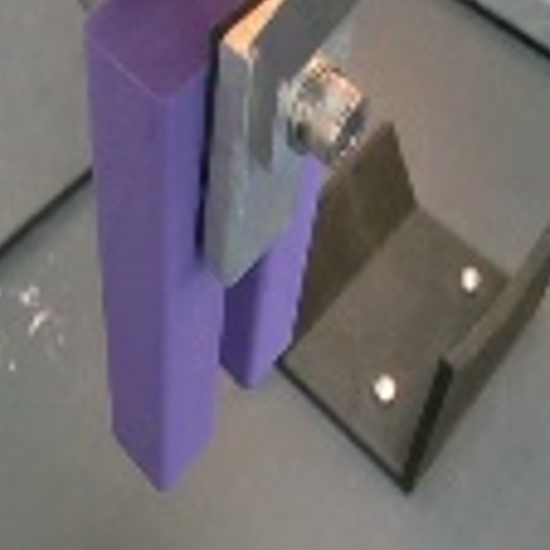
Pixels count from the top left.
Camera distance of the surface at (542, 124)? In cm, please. 51.2 centimetres
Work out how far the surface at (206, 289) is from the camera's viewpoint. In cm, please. 15.5 centimetres
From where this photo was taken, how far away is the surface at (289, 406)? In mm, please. 383 millimetres
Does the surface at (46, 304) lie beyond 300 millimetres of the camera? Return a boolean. true
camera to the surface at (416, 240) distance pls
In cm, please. 44.0 centimetres
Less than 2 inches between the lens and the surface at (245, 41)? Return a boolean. false
